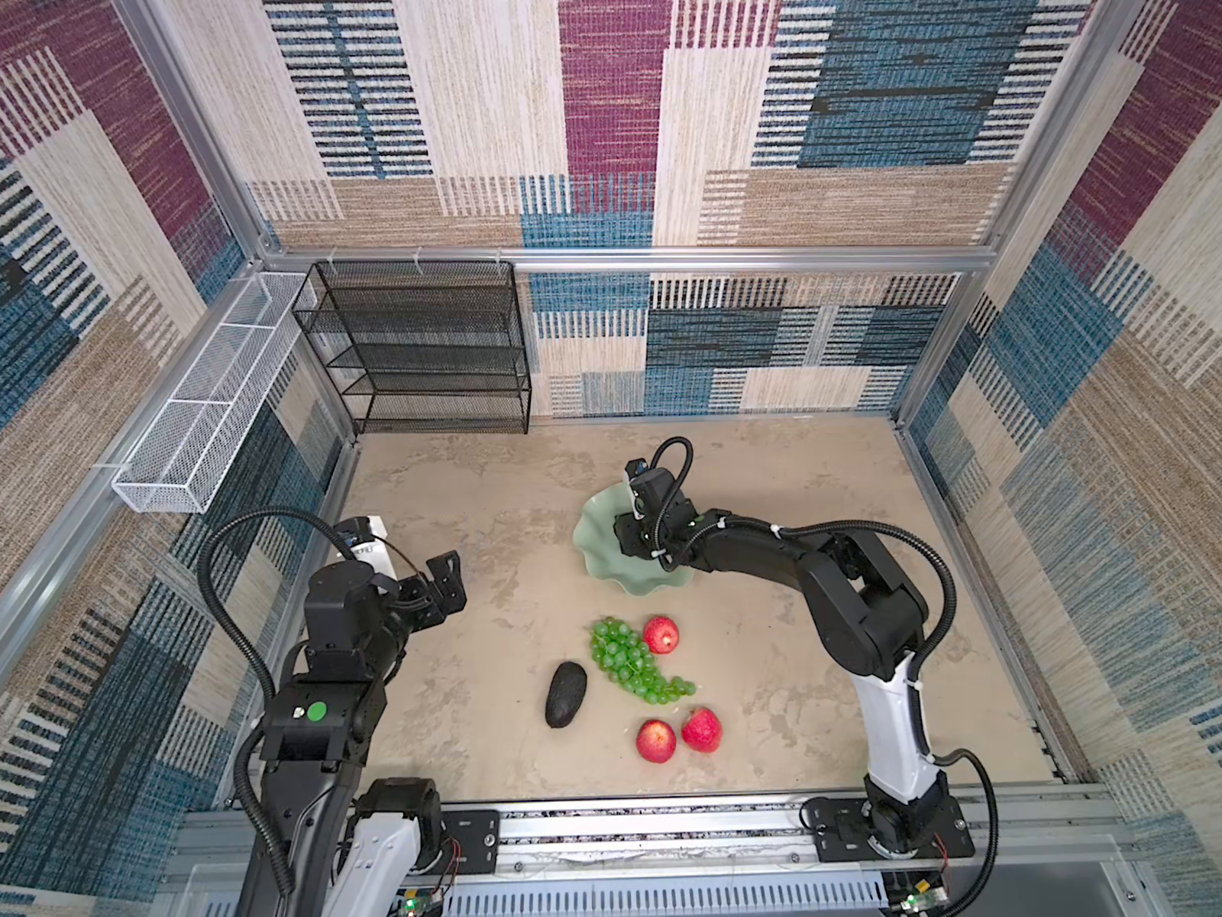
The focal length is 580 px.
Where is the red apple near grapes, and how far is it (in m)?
(661, 634), 0.880 m
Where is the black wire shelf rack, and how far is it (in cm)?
(408, 347), 112.2 cm
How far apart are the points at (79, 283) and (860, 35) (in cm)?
97.5
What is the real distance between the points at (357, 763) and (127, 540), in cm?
44.8
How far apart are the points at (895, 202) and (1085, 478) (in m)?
0.496
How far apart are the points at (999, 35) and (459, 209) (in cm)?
77.3
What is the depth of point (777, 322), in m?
1.107
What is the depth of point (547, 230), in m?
0.946
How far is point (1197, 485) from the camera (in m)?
0.647
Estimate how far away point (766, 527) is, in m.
0.667
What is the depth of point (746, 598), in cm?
97.4
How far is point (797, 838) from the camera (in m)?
0.757
